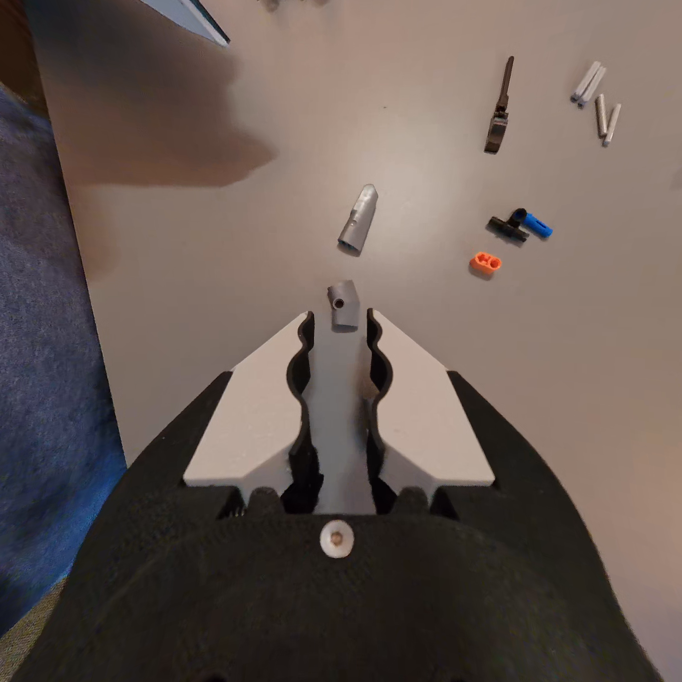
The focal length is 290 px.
point (x=541, y=225) observed depth (millimeters) ... 167
point (x=260, y=195) z-depth (millimeters) ... 181
point (x=375, y=330) depth value (millimeters) ... 121
point (x=300, y=185) camera range (millimeters) ... 180
